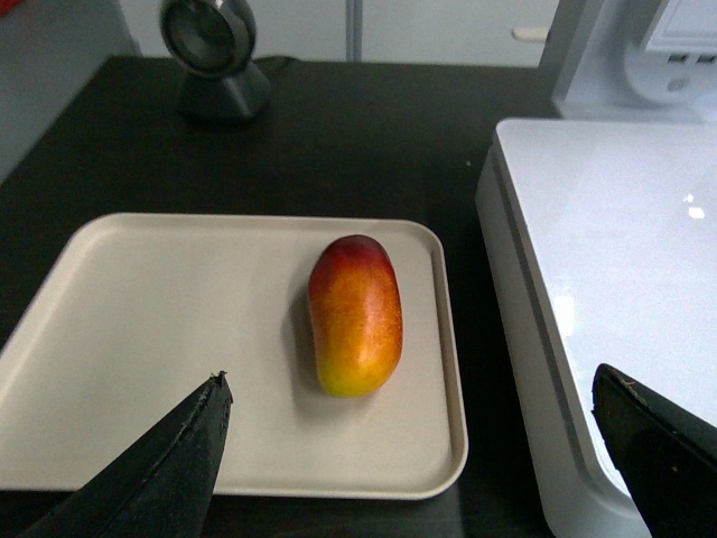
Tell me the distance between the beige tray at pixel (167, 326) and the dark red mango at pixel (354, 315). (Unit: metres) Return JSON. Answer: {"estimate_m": 0.147}
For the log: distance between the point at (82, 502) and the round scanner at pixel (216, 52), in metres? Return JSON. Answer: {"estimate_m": 0.477}
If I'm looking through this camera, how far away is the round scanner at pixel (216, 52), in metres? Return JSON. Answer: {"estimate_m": 0.450}
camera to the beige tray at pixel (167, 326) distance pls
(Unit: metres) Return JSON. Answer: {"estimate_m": 0.322}
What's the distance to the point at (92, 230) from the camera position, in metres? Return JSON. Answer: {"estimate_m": 0.371}
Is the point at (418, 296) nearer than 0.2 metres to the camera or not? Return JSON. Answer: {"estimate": false}
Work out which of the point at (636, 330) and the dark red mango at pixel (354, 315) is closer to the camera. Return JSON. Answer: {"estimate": "point at (636, 330)"}
